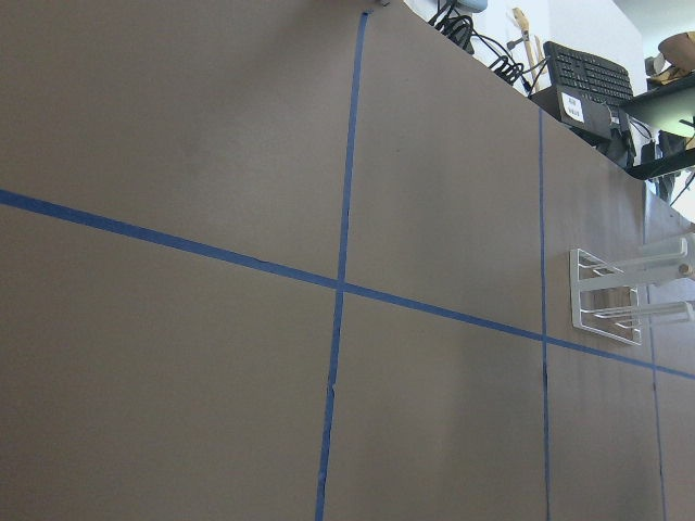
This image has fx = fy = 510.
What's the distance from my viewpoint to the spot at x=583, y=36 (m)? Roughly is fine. I'd say 1.29 meters.
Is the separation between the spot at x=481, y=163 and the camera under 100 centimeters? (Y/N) Y
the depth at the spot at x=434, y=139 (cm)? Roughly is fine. Approximately 67 centimeters.
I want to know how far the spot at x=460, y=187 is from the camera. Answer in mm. Maybe 688 millimeters.
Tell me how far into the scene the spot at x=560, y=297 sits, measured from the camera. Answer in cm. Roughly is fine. Looks like 81 centimeters.
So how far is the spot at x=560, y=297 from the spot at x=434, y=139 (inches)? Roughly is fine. Somewhere around 14 inches.
